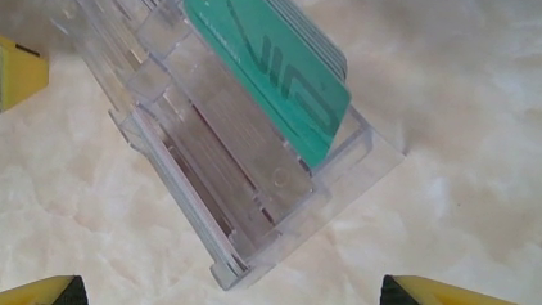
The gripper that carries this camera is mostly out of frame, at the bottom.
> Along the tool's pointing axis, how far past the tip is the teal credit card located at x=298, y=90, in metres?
Around 0.071 metres.
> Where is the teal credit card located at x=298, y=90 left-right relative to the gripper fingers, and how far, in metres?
Right 0.020 metres.
